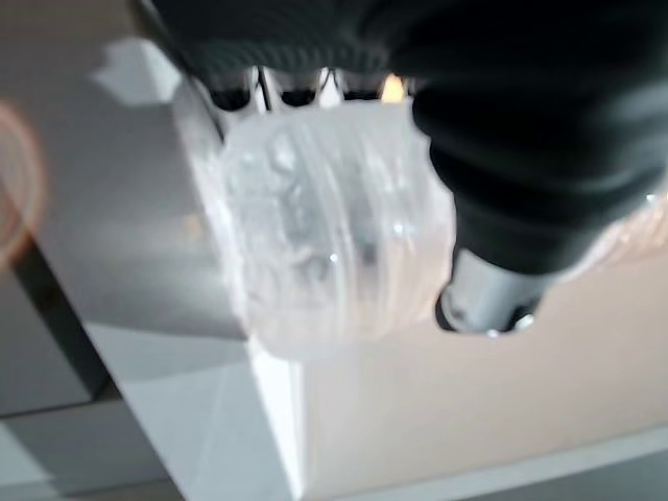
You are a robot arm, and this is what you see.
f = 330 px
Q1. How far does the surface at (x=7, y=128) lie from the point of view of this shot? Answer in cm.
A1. 6.1

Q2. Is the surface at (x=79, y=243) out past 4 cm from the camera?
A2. Yes

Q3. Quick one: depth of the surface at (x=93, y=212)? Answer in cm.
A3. 7.0

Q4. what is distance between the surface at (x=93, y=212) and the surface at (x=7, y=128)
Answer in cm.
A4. 2.0

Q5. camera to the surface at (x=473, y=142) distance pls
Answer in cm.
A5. 5.2

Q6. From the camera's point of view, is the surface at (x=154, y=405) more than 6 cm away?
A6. Yes

